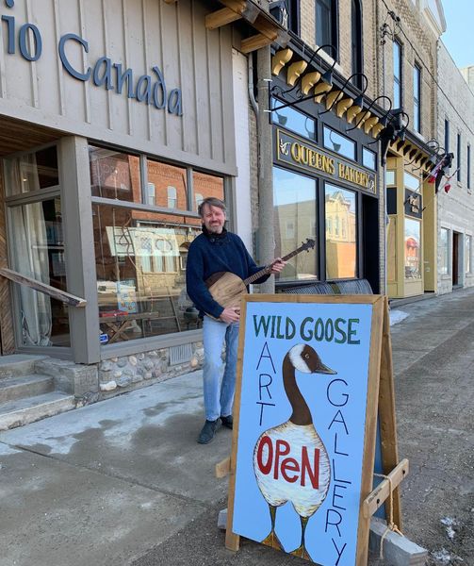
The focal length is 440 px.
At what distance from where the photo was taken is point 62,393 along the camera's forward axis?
172 inches

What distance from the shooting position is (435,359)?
20.1 ft

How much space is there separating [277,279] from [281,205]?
1.30 meters

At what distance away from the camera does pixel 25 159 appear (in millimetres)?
4863

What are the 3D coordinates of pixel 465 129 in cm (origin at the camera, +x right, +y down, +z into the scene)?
(1018, -684, 1969)

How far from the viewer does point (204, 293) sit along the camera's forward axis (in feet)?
10.6

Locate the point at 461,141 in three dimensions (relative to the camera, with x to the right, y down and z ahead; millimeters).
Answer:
(9778, -6183, 19219)

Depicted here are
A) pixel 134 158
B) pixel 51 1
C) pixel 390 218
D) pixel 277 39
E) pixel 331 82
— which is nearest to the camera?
pixel 51 1

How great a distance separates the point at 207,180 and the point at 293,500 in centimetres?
479

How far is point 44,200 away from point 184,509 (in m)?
3.60

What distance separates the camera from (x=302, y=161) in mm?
7707

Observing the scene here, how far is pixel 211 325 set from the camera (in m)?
3.38

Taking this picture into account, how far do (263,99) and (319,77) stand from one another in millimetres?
1891

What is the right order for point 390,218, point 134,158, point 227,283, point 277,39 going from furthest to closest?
point 390,218 > point 277,39 > point 134,158 > point 227,283

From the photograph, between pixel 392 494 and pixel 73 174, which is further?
pixel 73 174

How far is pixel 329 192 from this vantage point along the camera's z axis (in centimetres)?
899

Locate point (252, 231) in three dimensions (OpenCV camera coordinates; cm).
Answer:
(23, -78, 670)

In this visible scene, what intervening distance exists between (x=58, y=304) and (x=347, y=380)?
383 centimetres

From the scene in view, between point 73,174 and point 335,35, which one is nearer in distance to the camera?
point 73,174

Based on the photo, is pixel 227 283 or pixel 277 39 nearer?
pixel 227 283

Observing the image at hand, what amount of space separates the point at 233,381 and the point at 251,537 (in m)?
1.49

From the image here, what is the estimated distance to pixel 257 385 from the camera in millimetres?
2188

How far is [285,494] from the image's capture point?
6.64 ft
